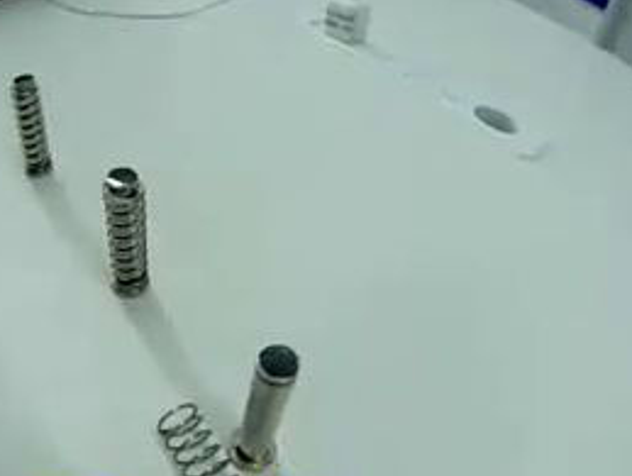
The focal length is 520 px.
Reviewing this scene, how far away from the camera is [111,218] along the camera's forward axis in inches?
6.98

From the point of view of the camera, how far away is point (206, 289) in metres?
0.214

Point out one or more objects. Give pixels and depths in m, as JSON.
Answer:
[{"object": "bare pin", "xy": [267, 406], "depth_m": 0.132}, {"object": "spring", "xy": [198, 469], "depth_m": 0.156}]

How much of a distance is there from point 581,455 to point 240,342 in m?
0.158

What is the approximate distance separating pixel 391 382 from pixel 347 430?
0.098 ft

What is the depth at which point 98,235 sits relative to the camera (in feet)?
0.738

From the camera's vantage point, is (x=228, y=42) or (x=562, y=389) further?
(x=228, y=42)

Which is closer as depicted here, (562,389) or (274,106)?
(562,389)

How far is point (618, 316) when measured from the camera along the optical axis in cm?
25.9

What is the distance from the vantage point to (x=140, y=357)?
182mm

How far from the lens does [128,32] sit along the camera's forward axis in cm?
41.7

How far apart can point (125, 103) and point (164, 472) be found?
0.251m

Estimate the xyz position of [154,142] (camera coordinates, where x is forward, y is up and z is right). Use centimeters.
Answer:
(29.0, 5.7, -9.4)

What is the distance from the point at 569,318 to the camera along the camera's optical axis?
9.74 inches

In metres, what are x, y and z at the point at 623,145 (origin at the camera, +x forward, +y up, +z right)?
(0.451, 0.091, 0.320)

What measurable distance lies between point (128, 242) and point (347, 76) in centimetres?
27.7

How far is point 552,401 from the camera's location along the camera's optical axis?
0.206 metres

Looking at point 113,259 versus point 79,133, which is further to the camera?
point 79,133
